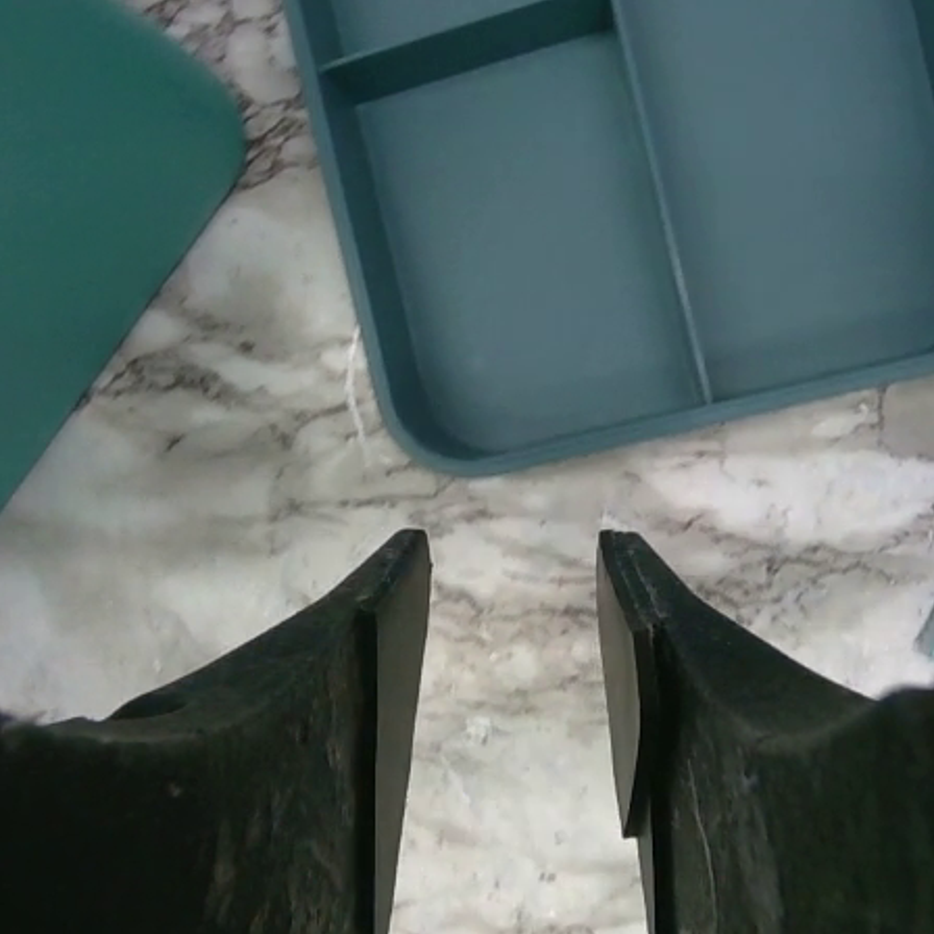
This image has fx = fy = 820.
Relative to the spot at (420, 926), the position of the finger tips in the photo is higher.
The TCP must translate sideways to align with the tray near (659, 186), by 0.03 metres right.
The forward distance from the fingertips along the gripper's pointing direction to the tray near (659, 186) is 0.09 metres.
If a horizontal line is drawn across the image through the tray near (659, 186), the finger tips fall below it.
